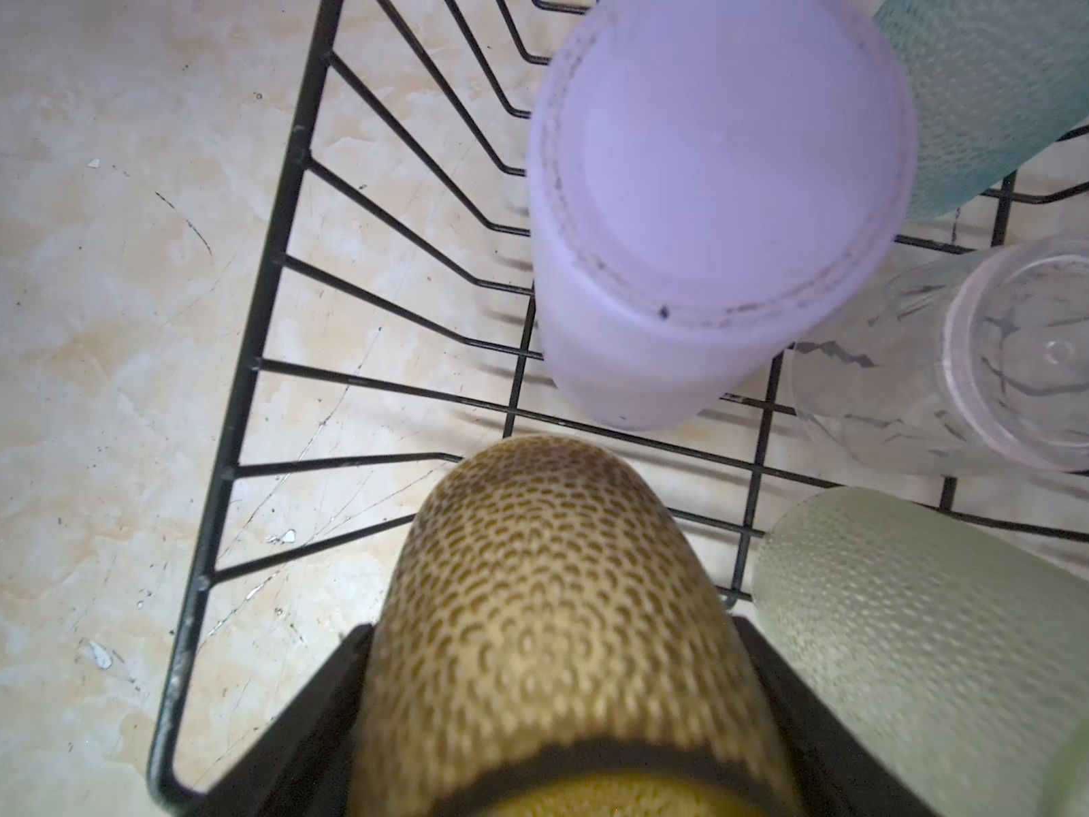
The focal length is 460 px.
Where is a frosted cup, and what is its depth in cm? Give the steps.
Position in the image: (721, 137)
Endpoints: (531, 214), (903, 214)
Apparent span = 903 - 531 = 372 px
Real span ≈ 5.7 cm
Depth = focal length × real span / apparent span = 460 × 5.7 / 372 = 7.0 cm
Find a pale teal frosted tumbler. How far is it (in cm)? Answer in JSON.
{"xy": [1015, 66], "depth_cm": 12.5}
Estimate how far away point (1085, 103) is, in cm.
12.9
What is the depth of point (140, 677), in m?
0.238
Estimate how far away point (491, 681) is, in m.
0.061
